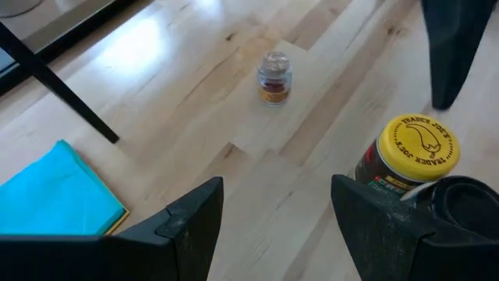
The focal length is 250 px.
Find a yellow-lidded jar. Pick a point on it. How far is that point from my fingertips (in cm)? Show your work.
Where the fingertips would meet: pixel (274, 186), depth: about 11.0 cm
Yellow-lidded jar: pixel (411, 156), depth: about 16.6 cm
Ahead = object depth - fingertip depth = 16.6 - 11.0 = 5.6 cm
Right of the fingertips: about 9.6 cm
Down from the fingertips: about -1.0 cm
Total distance = sqrt(ahead^2 + right^2 + down^2) = sqrt(5.6^2 + 9.6^2 + (-1.0)^2) = 11.2 cm
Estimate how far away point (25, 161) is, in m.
0.310
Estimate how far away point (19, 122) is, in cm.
33.8
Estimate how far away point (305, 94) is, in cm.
33.0
